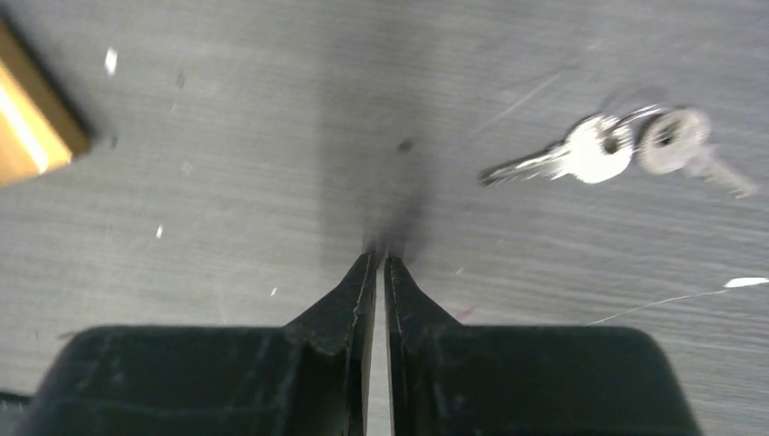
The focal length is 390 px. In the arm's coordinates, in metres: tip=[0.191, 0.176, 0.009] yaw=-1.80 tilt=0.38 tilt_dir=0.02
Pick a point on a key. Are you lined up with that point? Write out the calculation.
Key: at (598, 152)
Going straight down, the gripper lands at: (379, 261)
Gap right in the image: about 0.069 m
Gap up in the image: about 0.047 m
Image right, in the arm's axes = (cos(yaw), sin(yaw)) = (cos(-1.80), sin(-1.80)) = (-0.227, -0.974)
Image up, in the arm's axes = (-sin(yaw), cos(yaw)) = (0.974, -0.227)
Move = gap right * image right + gap up * image up = 0.069 * (-0.227, -0.974) + 0.047 * (0.974, -0.227) = (0.030, -0.078) m
Goal = tip + move = (0.191, 0.176) + (0.030, -0.078) = (0.221, 0.098) m
Length of the move = sqrt(0.030^2 + (-0.078)^2) = 0.084 m
Lined up (within 0.02 m)? 0.084 >= 0.02, so no
